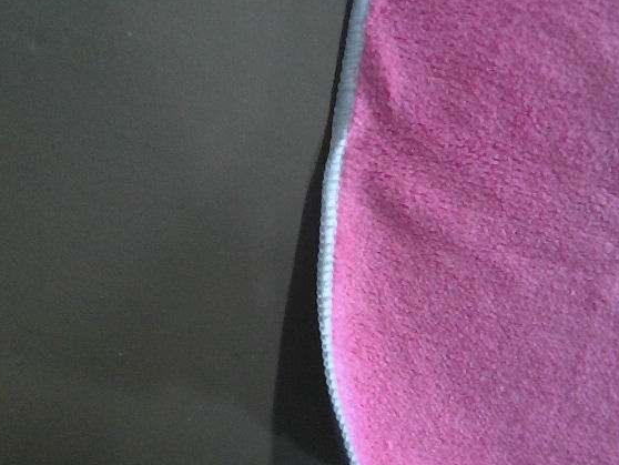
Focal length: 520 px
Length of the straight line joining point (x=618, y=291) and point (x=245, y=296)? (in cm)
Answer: 14.0
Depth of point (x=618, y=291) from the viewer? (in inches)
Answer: 7.6
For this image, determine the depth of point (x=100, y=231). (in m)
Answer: 0.180
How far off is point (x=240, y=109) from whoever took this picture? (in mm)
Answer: 181
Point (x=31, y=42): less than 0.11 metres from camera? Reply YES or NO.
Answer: NO
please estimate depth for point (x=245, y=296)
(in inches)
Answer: 7.3
